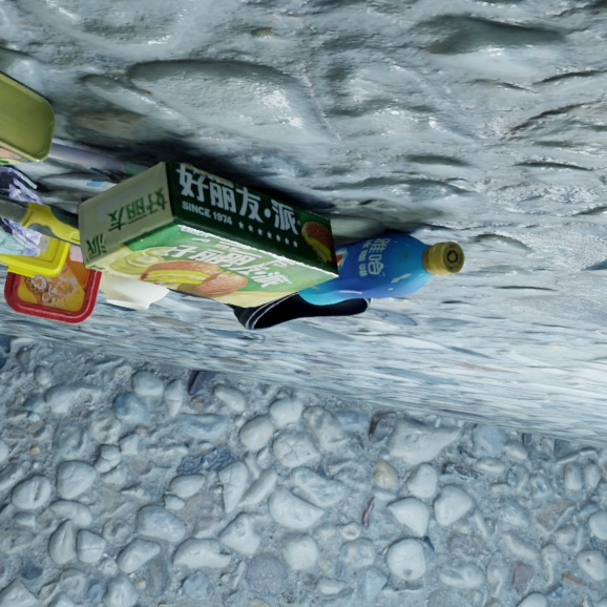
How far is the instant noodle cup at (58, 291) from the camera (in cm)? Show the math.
Endpoints: (5, 281), (100, 281)
Physical size ≈ 12.3 cm
Size in the image = 100 - 5 = 95 px
Focal length ≈ 960 px
Distance = focal length * physical size / size in the image = 960 * 12.3 / 95 = 124.3 cm
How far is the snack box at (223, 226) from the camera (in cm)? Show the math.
Endpoints: (79, 206), (337, 275)
Physical size ≈ 24.3 cm
Size in the image = sqrt((337 - 79)^2 + (275 - 206)^2) = 267 px
Distance = focal length * physical size / size in the image = 960 * 24.3 / 267 = 87.4 cm
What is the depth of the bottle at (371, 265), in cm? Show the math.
Endpoints: (302, 289), (449, 275)
Physical size ≈ 14.8 cm
Size in the image = sqrt((449 - 302)^2 + (289 - 275)^2) = 148 px
Distance = focal length * physical size / size in the image = 960 * 14.8 / 148 = 96.0 cm
